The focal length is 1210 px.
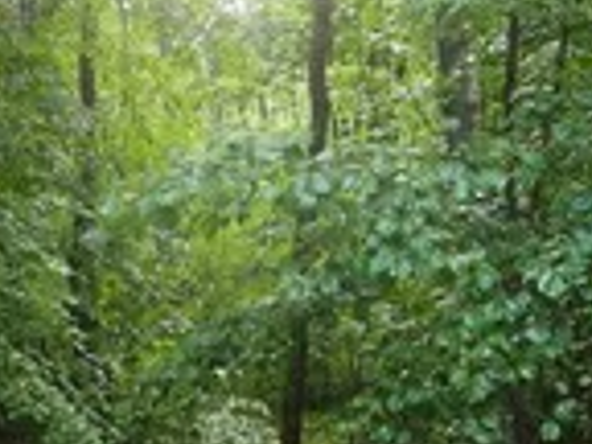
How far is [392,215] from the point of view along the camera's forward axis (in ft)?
18.2

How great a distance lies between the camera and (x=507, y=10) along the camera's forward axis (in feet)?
22.0

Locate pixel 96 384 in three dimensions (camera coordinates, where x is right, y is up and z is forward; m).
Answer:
(-1.39, -1.12, 8.26)

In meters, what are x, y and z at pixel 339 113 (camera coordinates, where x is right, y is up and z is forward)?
(0.47, 1.31, 14.77)

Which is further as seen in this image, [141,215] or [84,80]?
[84,80]

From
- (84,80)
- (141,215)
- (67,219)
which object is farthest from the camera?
(84,80)

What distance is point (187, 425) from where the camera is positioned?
8224mm

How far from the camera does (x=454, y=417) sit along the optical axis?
6059 millimetres

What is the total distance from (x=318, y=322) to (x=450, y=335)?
177cm

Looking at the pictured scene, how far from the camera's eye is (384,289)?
21.5ft

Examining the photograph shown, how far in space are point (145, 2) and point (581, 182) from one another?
14.4 feet

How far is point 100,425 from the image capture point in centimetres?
770

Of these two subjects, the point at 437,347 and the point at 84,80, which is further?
the point at 84,80

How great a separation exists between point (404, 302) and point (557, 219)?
1255 mm

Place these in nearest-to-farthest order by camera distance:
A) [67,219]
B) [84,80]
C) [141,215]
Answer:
1. [141,215]
2. [67,219]
3. [84,80]

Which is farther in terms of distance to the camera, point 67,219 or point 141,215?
point 67,219

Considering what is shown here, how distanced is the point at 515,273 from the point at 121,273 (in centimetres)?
490

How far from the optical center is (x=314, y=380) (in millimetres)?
15219

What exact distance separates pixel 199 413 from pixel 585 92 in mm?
3609

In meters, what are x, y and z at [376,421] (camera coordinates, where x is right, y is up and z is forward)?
(0.40, -1.05, 6.52)

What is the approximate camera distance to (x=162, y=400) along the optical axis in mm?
7479

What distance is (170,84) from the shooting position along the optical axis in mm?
10636

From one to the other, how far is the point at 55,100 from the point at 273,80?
28.2ft
